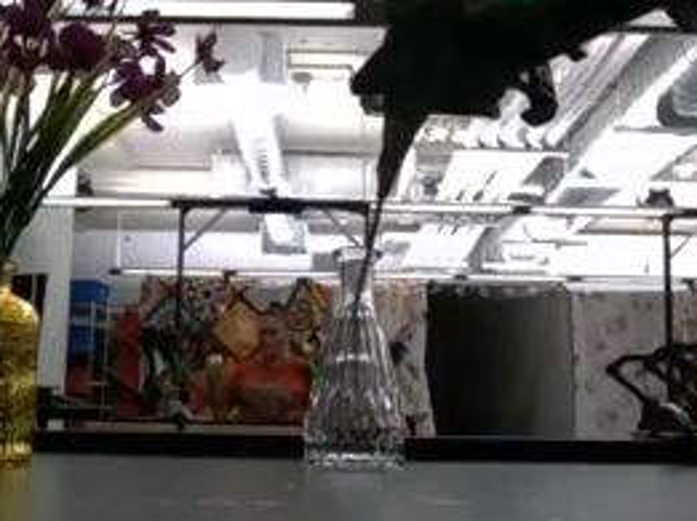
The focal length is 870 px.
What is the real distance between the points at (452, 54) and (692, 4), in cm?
13.2
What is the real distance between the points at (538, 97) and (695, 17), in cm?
12.4
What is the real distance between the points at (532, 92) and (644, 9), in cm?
10.9
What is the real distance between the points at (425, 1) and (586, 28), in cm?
9.7
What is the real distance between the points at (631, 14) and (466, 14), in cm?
9.6
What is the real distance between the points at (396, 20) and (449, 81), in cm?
12.3
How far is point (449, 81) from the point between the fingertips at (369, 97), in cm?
5.6
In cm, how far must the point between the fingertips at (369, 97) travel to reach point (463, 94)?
6.5
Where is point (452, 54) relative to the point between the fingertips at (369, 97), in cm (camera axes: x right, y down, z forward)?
4.5, -0.2, -8.7
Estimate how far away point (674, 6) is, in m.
0.46
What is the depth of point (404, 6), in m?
0.47
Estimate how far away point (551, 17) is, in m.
0.49
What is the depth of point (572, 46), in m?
0.51
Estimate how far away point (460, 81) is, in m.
0.59
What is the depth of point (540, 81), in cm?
58.5
